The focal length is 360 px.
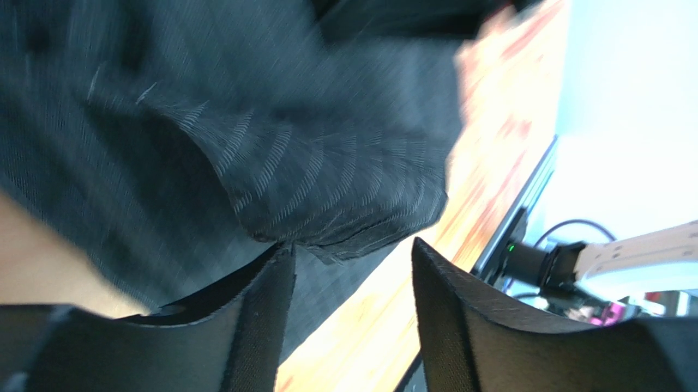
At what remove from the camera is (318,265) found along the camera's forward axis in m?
0.227

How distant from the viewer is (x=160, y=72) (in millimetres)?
132

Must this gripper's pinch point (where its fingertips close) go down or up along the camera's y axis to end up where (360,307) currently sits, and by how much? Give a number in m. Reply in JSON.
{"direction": "down", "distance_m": 0.071}

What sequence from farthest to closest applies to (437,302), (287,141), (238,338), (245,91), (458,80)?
1. (458,80)
2. (245,91)
3. (287,141)
4. (437,302)
5. (238,338)

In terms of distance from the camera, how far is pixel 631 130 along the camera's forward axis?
0.627 meters

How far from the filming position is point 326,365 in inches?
10.84

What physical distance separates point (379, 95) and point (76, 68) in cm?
15.5

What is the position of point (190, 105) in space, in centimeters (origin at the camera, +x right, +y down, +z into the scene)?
(-6.1, -3.5, 13.2)

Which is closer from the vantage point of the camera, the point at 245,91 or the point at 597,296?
the point at 245,91

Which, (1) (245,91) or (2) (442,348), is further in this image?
(1) (245,91)

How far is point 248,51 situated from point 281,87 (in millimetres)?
23

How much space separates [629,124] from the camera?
623mm

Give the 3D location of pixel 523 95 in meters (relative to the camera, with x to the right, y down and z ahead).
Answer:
(0.234, -0.144, 0.484)

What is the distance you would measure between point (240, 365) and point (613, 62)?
72.4cm

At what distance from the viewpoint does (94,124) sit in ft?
0.389

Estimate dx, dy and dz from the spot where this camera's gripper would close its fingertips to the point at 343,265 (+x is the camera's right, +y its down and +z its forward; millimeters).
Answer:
(-7, 27, 95)

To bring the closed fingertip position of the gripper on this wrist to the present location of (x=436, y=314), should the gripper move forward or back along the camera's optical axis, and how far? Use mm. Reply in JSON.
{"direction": "back", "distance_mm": 51}

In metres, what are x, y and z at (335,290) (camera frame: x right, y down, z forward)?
(-0.013, 0.064, 0.249)

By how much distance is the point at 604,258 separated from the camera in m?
0.425

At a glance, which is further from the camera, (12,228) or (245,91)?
(245,91)

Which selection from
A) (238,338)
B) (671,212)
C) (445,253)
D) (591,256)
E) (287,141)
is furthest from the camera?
(671,212)

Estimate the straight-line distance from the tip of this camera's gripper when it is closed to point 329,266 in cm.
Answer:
9.0

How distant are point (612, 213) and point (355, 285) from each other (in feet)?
2.365

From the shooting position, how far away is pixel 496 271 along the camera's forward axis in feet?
1.811

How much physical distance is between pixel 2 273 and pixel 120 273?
34mm

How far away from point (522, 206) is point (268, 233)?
23.00 inches

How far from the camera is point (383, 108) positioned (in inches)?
9.04
